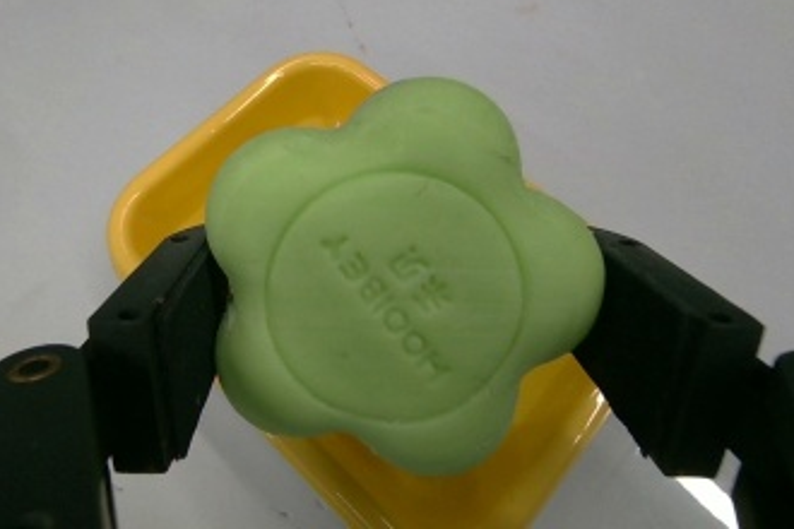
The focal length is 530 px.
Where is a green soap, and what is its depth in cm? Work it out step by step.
Pixel: (412, 270)
Edges: (273, 132), (502, 439)
Size in pixels = √((502 - 273)² + (439 - 132)²) = 383 px
Actual size ≈ 5.6 cm
Depth = focal length · actual size / size in pixels = 530 · 5.6 / 383 = 7.7 cm
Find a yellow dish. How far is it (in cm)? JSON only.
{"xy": [313, 90], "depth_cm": 16.6}
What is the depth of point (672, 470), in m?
0.072
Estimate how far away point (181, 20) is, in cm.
21.9
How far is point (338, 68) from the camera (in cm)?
16.0
